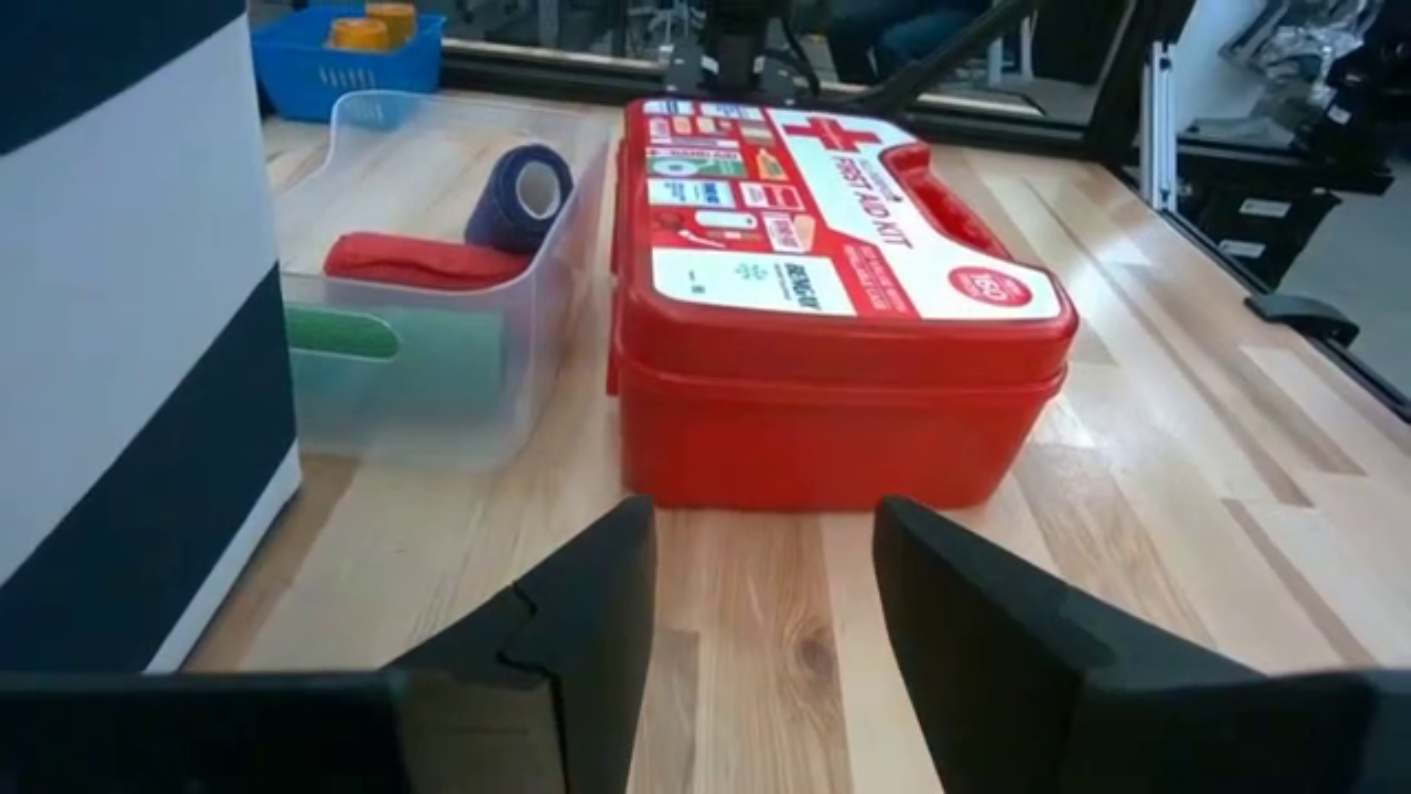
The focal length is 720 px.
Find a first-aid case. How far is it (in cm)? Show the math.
Pixel: (841, 338)
Edges: (613, 300), (1076, 319)
Size in the image = √((1076 − 613)² + (319 − 300)²) = 463 px
Real size ≈ 15.7 cm
Distance = focal length × real size ÷ size in the image = 720 × 15.7 ÷ 463 = 24.4 cm
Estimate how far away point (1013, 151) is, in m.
0.680
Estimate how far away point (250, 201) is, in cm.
18.6
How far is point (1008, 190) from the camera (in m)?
0.592
